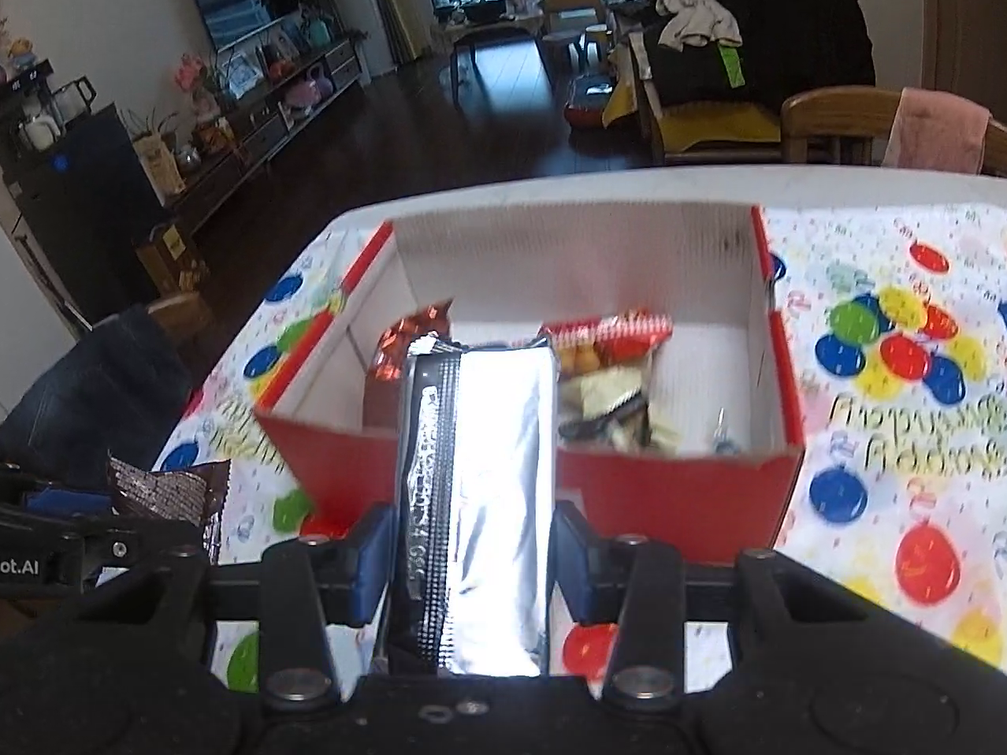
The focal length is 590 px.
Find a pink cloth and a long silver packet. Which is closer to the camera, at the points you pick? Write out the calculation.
Pink cloth: pixel (939, 130), depth ≈ 60.5 cm
Long silver packet: pixel (479, 411), depth ≈ 14.9 cm
Compare the depths: 14.9 < 60.5
Answer: long silver packet
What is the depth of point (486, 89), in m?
3.401
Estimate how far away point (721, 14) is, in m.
1.503
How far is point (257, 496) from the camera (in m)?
0.413
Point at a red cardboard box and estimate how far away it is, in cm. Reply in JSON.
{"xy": [518, 265], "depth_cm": 44.8}
